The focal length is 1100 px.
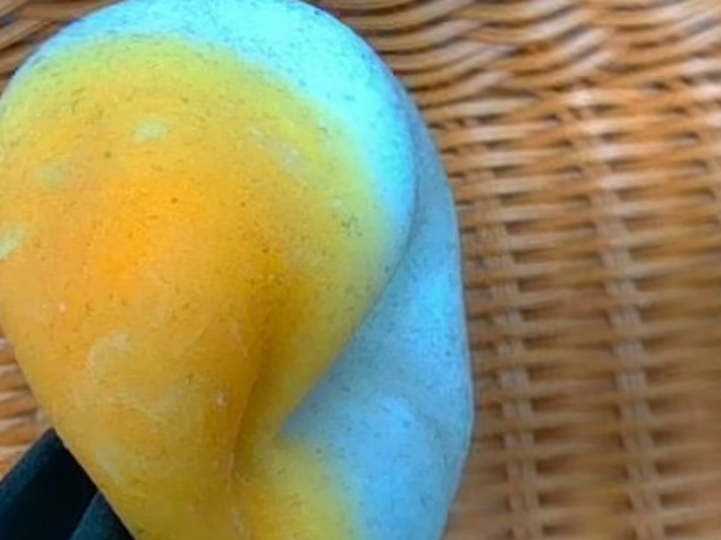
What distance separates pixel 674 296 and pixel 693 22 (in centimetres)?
5.1

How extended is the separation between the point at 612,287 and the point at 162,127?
0.139 metres

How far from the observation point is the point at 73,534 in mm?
90

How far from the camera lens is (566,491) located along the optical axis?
7.95 inches

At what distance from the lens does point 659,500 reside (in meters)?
0.198

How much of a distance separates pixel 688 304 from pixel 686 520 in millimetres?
41

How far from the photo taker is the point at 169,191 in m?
0.079

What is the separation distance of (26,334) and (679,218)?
0.148 metres

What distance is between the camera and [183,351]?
7.9 cm

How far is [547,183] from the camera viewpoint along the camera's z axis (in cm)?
21.1

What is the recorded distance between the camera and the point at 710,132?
20.4 cm

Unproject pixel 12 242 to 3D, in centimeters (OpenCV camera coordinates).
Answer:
(-2.3, -0.2, 8.2)

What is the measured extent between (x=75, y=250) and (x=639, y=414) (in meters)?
0.143

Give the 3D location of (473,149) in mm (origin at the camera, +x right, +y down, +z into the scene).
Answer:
(23, -23, 216)

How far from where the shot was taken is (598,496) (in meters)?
0.200

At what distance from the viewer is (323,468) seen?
0.295 ft

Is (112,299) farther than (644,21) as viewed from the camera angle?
No

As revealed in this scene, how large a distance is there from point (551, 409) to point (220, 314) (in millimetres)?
137

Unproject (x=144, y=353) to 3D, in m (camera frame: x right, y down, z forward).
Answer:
(-0.014, 0.006, 0.078)
